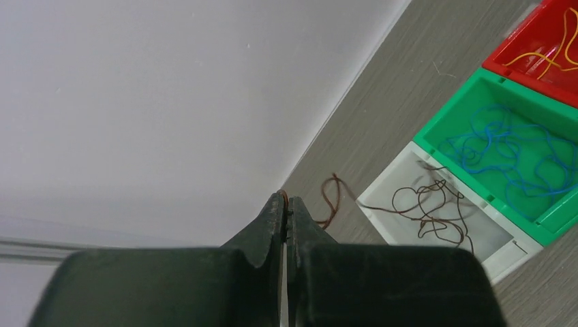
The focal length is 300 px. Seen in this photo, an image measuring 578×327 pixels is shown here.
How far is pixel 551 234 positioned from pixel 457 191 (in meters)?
0.117

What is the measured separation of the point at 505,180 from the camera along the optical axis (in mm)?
377

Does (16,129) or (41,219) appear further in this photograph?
(41,219)

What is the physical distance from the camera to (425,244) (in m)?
0.417

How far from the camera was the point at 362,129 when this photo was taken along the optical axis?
1.875 ft

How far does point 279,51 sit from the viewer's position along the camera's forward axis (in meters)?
0.536

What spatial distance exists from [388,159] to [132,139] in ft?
1.450

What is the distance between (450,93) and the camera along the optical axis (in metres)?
0.466

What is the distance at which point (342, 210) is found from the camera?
0.553 m

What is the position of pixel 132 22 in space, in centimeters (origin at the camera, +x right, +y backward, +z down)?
(-22.3, -41.7, -20.5)

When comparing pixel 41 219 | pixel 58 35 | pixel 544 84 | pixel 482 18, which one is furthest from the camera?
pixel 41 219

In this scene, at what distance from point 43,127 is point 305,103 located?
17.58 inches

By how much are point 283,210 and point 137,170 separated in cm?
49.6

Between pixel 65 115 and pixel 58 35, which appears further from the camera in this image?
pixel 65 115

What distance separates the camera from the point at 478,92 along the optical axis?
1.247 feet

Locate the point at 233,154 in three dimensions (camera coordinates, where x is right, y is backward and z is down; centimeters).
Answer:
(-11.4, -60.7, -2.3)

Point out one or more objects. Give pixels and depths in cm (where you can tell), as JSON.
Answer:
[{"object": "green bin", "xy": [490, 82], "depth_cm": 35.6}, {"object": "white bin", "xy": [381, 197], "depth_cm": 44.3}, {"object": "dark brown cable", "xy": [332, 199]}, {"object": "red bin", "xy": [518, 51], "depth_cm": 35.8}]

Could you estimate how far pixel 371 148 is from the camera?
545 mm
